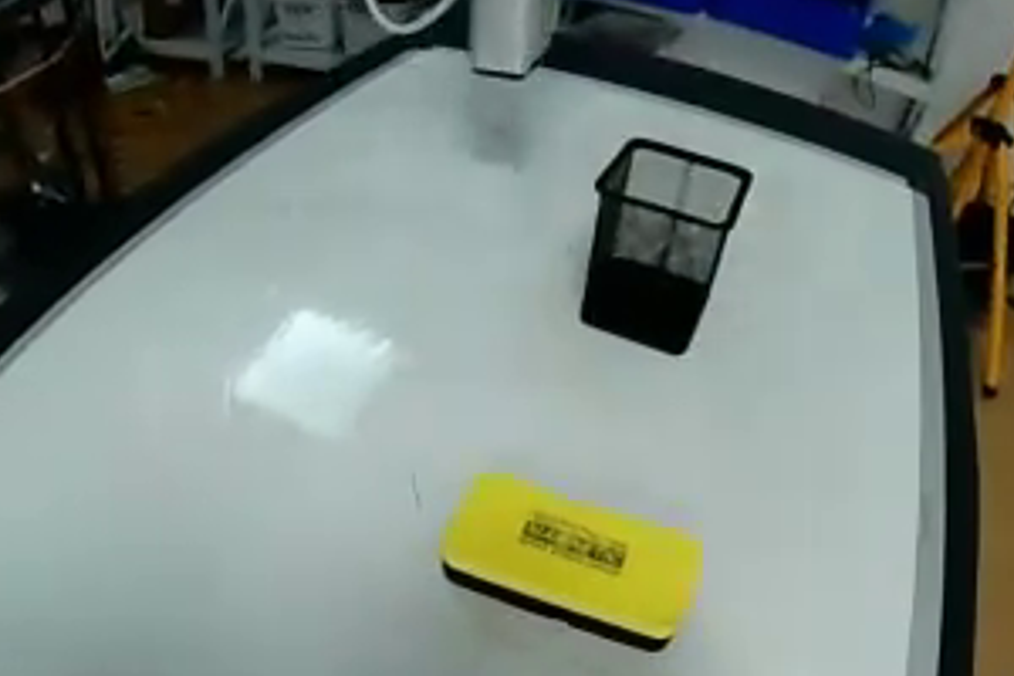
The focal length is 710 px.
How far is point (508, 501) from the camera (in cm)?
31.4
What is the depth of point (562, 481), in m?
0.359
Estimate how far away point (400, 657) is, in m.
0.282
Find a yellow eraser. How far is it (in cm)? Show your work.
Position in the image: (599, 569)
Opposite edges: (449, 520), (690, 600)
Apparent span = √((690 − 449)² + (600 − 520)²) = 254 px
Physical span ≈ 11.0 cm
Distance from the camera = focal length × physical span ÷ apparent span = 710 × 11.0 ÷ 254 = 30.7 cm
